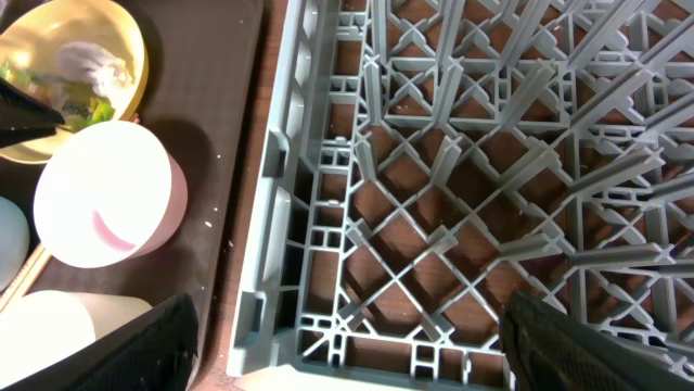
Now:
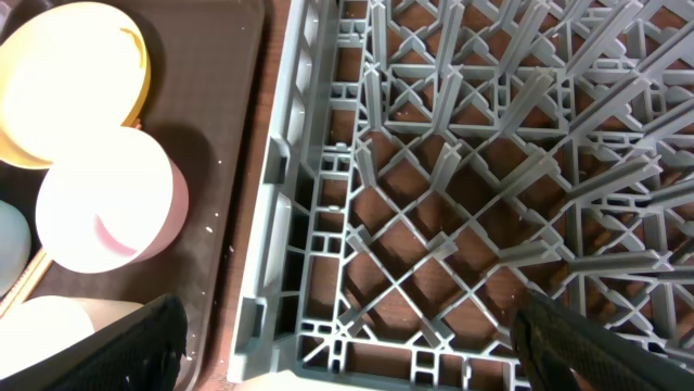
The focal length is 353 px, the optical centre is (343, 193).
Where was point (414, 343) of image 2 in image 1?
[414, 337]
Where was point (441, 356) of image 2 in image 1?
[441, 350]
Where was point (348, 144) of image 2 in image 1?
[348, 138]
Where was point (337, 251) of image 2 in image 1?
[337, 245]
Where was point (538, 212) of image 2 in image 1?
[538, 206]
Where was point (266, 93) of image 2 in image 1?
[265, 87]
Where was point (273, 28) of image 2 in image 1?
[272, 22]
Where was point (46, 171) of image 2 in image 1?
[43, 165]
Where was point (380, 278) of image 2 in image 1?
[379, 272]
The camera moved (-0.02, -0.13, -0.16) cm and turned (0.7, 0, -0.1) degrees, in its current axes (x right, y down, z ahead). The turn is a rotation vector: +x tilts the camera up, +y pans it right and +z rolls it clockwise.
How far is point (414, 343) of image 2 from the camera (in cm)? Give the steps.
Same point in image 1: (414, 337)
Lens distortion: small
Corrected for the turn = (414, 337) rotated by (-0.7, 0, 0.1) degrees = (414, 342)
Disparity in y = 342 − 343 = -1 px, too small to triangulate
Depth ≈ 26.4 cm
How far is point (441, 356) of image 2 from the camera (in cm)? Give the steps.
Same point in image 1: (441, 350)
Lens distortion: small
Corrected for the turn = (441, 350) rotated by (-0.7, 0, 0.1) degrees = (441, 355)
Disparity in y = 355 − 356 = -1 px, too small to triangulate
Depth ≈ 26.1 cm
